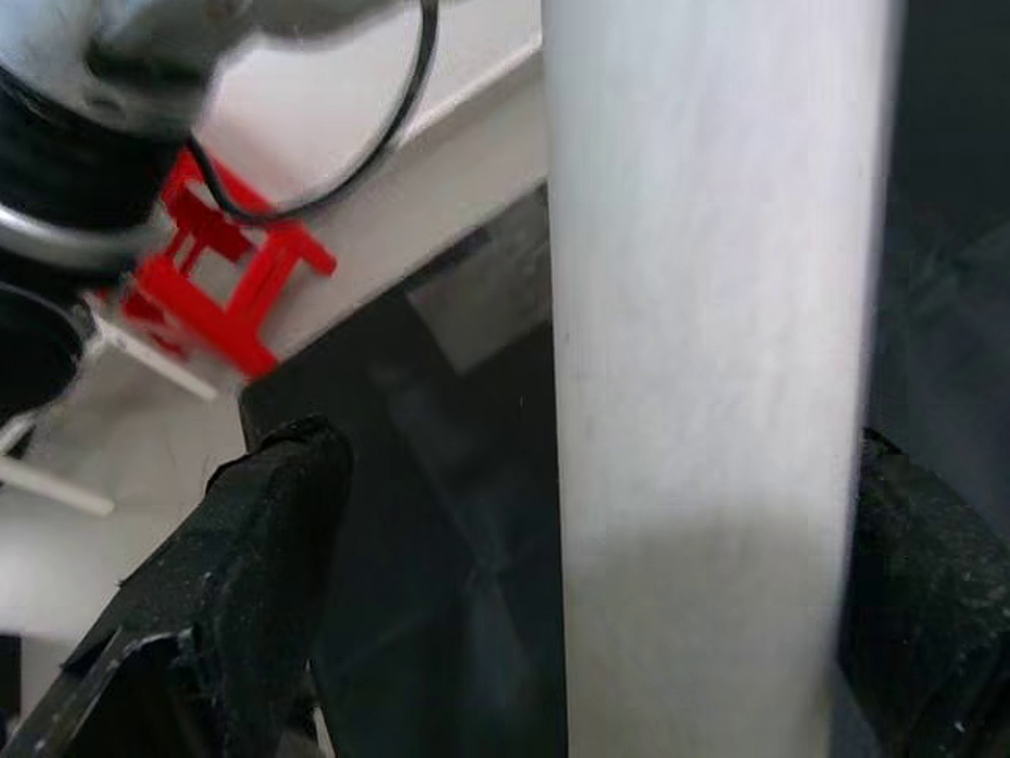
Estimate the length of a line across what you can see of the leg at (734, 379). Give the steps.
Real size: about 3.3 cm
Edge pixels: (556, 379), (865, 379)
Apparent size = 865 - 556 = 309 px
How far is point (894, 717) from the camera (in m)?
0.069
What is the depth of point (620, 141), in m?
0.064
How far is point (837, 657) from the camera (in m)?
0.072
